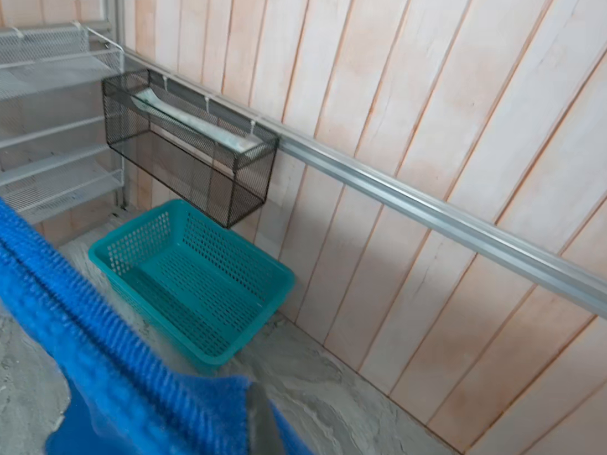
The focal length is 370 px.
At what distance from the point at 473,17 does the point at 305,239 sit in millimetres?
418

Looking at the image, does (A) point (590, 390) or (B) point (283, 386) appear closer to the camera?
(A) point (590, 390)

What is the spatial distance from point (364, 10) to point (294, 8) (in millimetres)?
112

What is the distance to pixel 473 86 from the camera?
0.494 m

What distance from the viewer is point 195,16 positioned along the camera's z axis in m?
0.642

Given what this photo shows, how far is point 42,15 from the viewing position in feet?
1.972

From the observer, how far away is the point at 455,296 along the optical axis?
0.623 metres

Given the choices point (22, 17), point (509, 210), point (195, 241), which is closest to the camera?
point (509, 210)

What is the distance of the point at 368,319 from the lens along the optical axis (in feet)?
2.370

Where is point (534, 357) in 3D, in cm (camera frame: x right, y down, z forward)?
(31.6, 16.7, 60.2)

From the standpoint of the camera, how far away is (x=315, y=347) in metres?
0.782

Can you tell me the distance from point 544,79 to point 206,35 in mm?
517

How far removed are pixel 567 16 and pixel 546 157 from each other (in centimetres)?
14.5

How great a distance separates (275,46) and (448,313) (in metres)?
0.486

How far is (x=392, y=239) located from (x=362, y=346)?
0.228m

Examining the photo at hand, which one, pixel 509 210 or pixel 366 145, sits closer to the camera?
pixel 509 210

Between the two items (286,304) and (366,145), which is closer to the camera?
(366,145)

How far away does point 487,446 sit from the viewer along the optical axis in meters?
0.698

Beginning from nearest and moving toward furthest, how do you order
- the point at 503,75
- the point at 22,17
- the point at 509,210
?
the point at 503,75
the point at 509,210
the point at 22,17

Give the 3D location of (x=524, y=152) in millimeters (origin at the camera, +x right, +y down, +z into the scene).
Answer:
(263, -89, 499)

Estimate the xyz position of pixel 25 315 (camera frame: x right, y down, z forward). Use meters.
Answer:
(-0.061, 0.018, 0.075)

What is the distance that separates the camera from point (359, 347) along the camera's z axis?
2.490 ft

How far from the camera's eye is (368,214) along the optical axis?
640 millimetres
